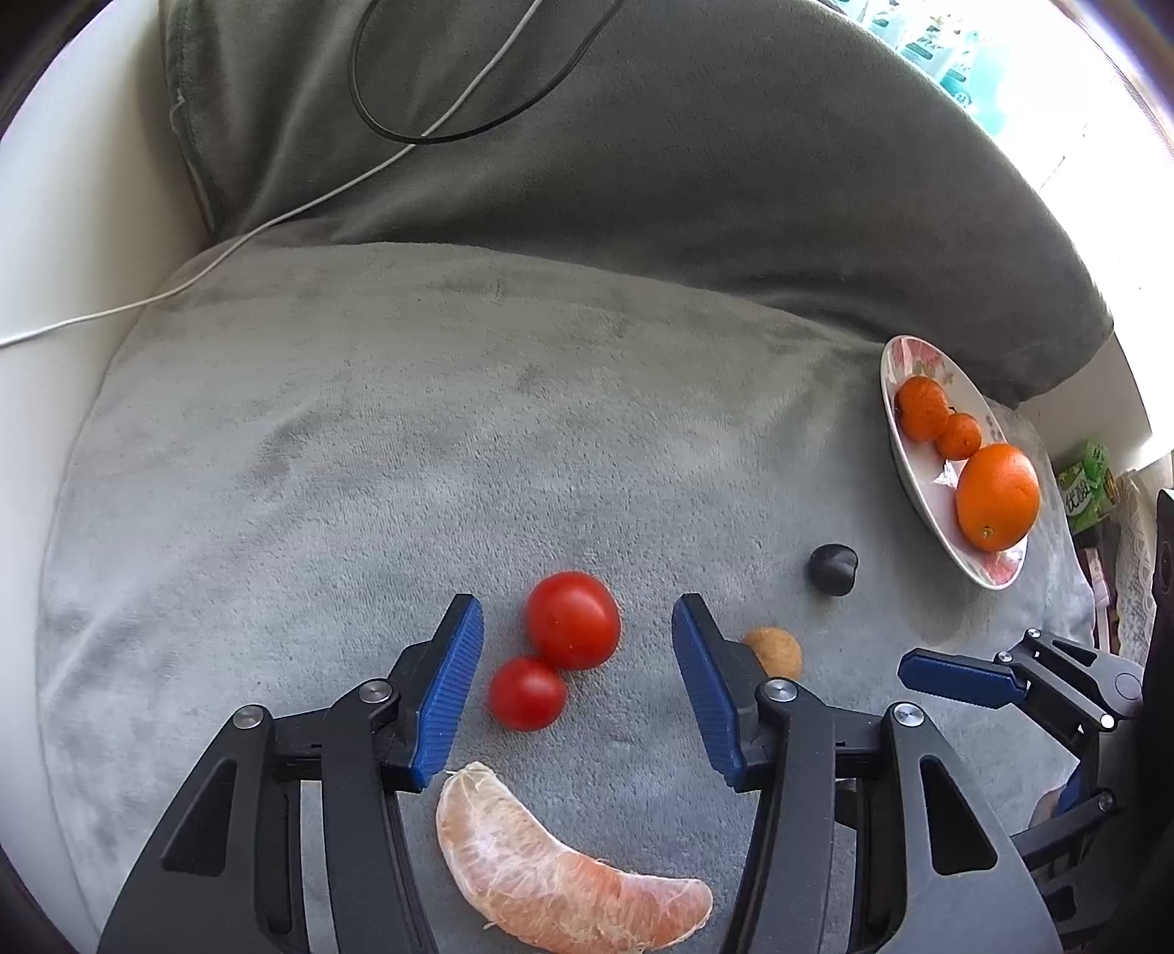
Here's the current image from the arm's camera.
<question>Would the robot find the cherry tomato seen at (572, 614) narrow enough for its fingers, which open to 10 millimeters? Yes or no?</question>
<answer>no</answer>
<question>The grey cushion seen at (756, 150) is the destination. Which way should the cherry tomato seen at (572, 614) be pushed: left or right?</question>
<answer>right</answer>
<question>Which direction on screen, down or up, brings the grey cushion seen at (756, 150) to the cherry tomato seen at (572, 614)?</question>
<answer>down</answer>
